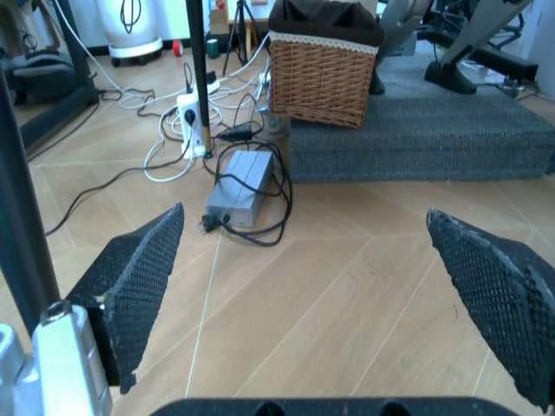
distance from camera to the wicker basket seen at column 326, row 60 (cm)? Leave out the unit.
79.5
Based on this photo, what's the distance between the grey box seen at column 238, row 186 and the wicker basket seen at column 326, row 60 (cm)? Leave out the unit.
37.0
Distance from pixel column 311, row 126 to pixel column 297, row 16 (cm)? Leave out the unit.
41.3
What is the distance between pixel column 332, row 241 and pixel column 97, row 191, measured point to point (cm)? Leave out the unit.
79.6
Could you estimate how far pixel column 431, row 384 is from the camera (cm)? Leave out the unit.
47.7
